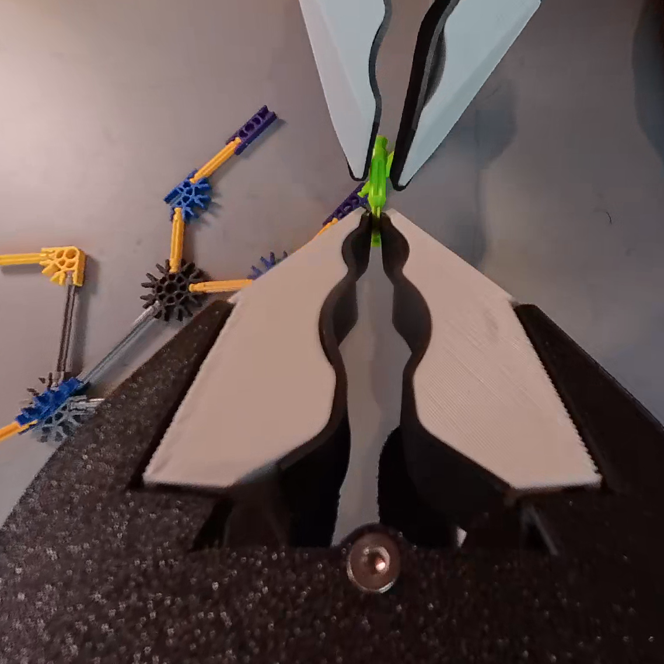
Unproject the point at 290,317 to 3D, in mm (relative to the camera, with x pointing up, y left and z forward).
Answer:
(4, 7, 95)

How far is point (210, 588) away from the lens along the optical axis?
2.21 inches

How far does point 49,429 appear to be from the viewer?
0.175 m

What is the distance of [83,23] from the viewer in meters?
0.201

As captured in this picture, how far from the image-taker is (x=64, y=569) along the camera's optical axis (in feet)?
0.209

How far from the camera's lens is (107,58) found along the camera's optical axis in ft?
0.647

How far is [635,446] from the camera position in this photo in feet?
0.222

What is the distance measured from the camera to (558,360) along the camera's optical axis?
8.1cm

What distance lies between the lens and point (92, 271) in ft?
0.607

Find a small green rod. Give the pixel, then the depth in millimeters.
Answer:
(379, 170), 142 millimeters

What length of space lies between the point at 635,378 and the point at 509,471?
0.386 ft

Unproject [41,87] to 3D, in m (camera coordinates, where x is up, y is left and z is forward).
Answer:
(0.106, 0.120, 0.199)
